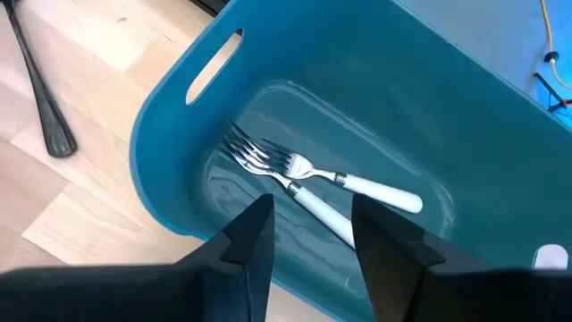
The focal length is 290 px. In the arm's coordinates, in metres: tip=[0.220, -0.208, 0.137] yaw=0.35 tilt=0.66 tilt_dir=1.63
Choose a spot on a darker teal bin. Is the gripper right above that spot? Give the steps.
Darker teal bin: at (170, 116)
Where the gripper would land: (259, 229)
Error right in the picture ≈ -0.063 m
Error up in the picture ≈ 0.055 m
Picture right, in the arm's axes = (cos(yaw), sin(yaw)) = (cos(0.35), sin(0.35)) = (0.939, 0.343)
Picture up, in the arm's axes = (-sin(yaw), cos(yaw)) = (-0.343, 0.939)
Move = error right × picture right + error up × picture up = -0.063 × (0.939, 0.343) + 0.055 × (-0.343, 0.939) = (-0.078, 0.030) m
New position = tip + move = (0.220, -0.208) + (-0.078, 0.030) = (0.142, -0.178) m
Length of the move = √((-0.078)² + 0.030²) = 0.084 m
Lined up (within 0.02 m)? 0.084 ≥ 0.02, so no
